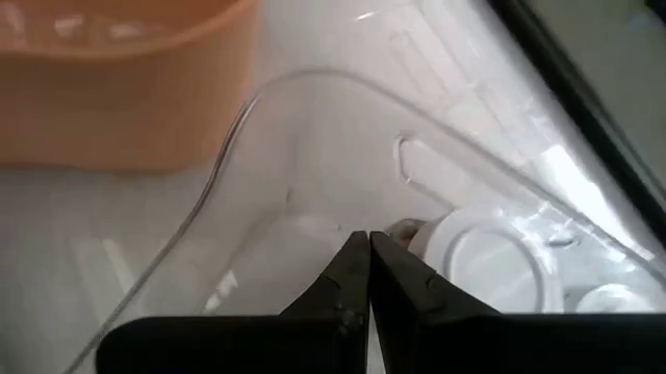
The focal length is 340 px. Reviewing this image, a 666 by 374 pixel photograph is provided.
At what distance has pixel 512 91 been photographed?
0.27m

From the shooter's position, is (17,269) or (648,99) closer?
(17,269)

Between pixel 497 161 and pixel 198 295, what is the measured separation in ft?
0.70

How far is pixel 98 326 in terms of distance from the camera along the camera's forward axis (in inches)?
6.16

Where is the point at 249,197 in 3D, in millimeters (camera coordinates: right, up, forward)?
(-54, -6, 193)

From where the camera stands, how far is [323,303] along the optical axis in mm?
61

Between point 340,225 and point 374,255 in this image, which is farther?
point 340,225

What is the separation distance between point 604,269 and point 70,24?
382mm

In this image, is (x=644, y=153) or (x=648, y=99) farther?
(x=648, y=99)

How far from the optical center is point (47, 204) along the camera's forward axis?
0.17m

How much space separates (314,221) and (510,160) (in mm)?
155

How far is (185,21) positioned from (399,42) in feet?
0.49

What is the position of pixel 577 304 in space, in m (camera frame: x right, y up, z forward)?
(0.157, -0.079, 0.224)

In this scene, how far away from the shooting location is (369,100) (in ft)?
0.77

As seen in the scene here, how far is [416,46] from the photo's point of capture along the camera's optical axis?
26.1 cm

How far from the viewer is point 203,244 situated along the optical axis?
0.588ft

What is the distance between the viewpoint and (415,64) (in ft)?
0.84

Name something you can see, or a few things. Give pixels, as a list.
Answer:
- clear tray (313,156)
